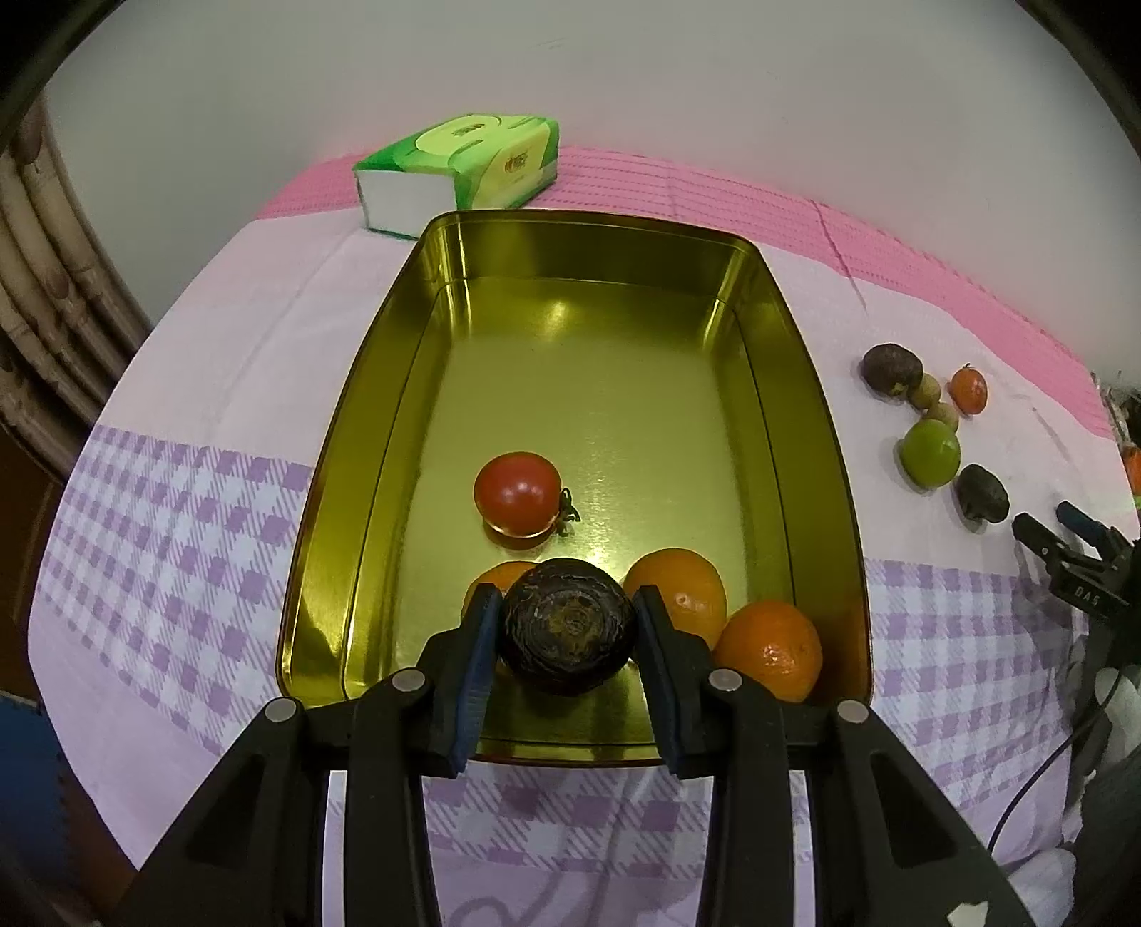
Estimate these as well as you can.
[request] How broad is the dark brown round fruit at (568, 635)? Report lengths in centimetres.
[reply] About 3.6 centimetres across.
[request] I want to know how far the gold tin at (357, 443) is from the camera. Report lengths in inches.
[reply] Roughly 5.8 inches from the viewpoint.
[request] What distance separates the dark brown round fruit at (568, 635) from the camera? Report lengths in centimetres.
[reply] 10.3 centimetres, roughly.
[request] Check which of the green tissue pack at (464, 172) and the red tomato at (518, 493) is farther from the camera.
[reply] I'd go with the green tissue pack.
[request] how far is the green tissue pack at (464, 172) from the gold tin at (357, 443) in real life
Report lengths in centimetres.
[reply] Close to 18.3 centimetres.
